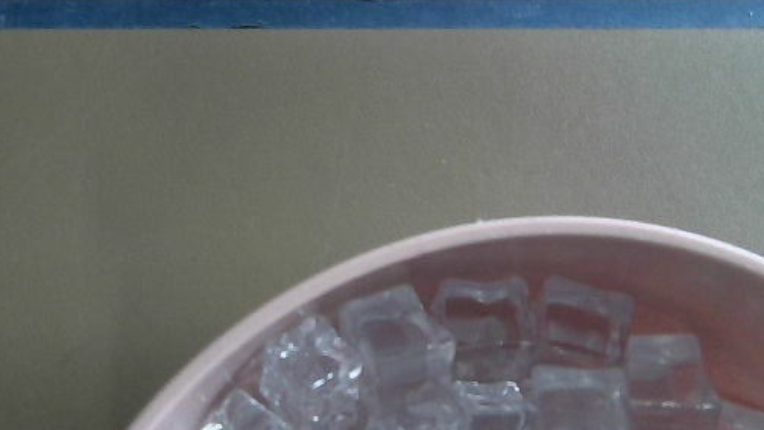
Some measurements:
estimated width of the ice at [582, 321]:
0.023 meters
